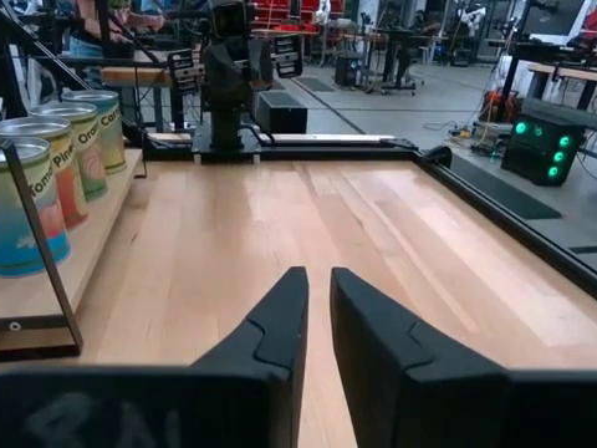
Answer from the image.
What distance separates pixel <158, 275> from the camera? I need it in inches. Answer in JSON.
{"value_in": 15.9}
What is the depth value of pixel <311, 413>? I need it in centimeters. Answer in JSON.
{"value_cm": 27.6}
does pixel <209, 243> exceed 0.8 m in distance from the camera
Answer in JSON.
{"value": false}
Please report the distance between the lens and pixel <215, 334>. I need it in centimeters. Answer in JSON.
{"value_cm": 33.7}
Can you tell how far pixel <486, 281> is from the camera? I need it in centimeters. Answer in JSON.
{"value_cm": 44.4}
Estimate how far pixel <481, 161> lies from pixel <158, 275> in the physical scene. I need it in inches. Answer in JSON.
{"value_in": 159.1}
